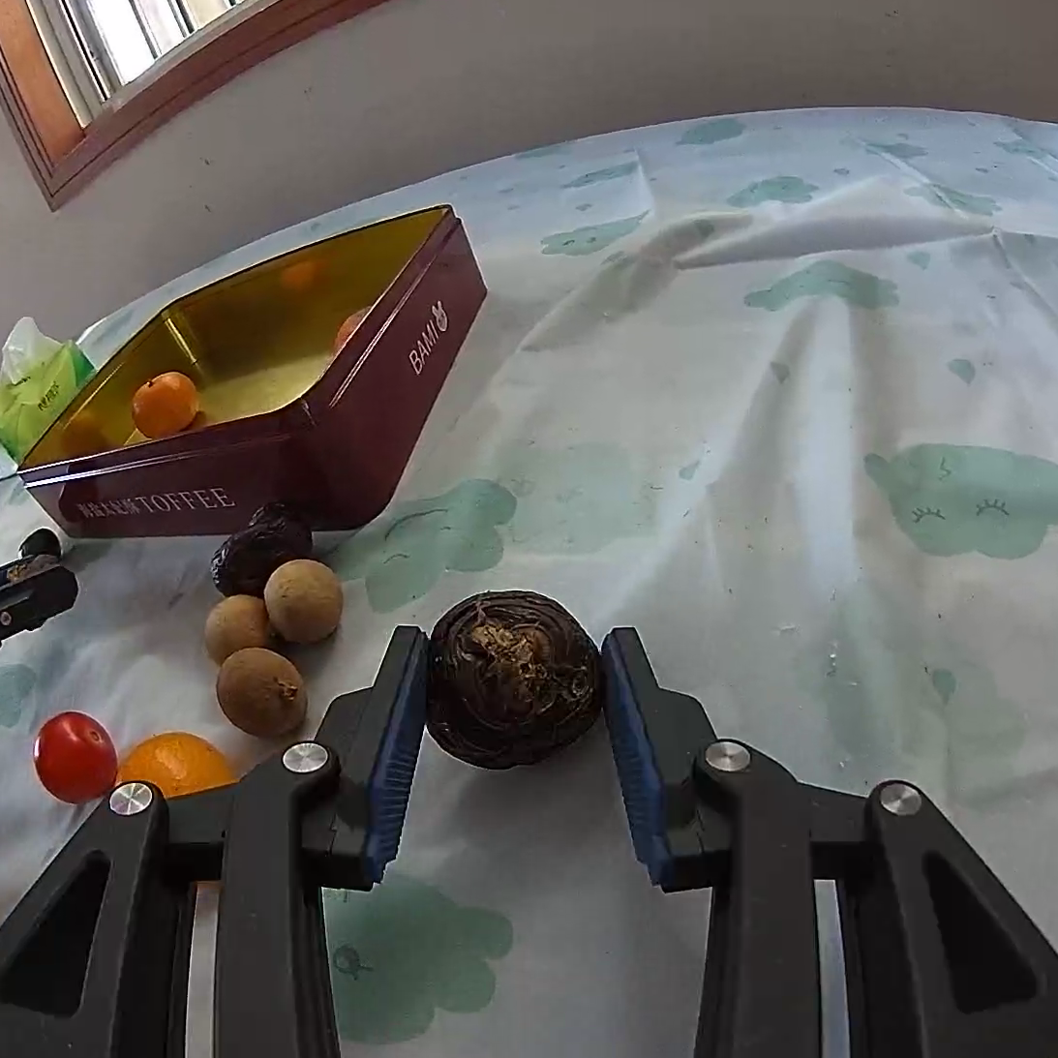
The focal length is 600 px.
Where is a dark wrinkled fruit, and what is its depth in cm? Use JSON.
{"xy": [516, 683], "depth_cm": 10.6}
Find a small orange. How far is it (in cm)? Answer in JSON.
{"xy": [177, 763], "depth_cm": 11.9}
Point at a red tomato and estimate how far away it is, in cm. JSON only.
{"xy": [75, 754], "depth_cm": 13.2}
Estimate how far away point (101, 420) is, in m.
0.307
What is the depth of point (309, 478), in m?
0.186
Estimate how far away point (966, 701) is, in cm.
9.7
